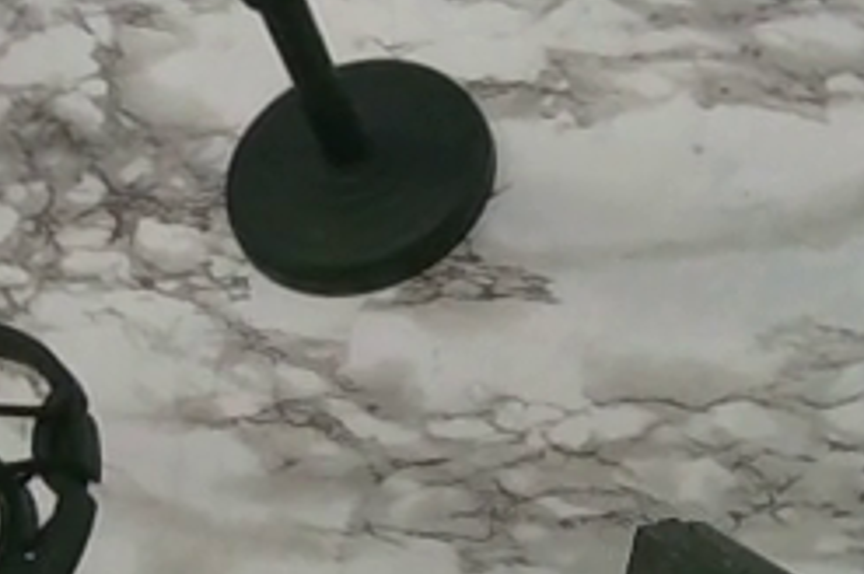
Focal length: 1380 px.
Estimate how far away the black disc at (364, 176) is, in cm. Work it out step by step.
Actual size ≈ 10.7 cm
Edge pixels: (236, 237), (483, 121)
Size in pixels = √((483 - 236)² + (237 - 121)²) = 273 px
Depth = focal length × actual size / size in pixels = 1380 × 10.7 / 273 = 54.1 cm
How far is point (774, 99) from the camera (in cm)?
51.7
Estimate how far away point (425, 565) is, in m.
0.465
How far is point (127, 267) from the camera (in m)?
0.574
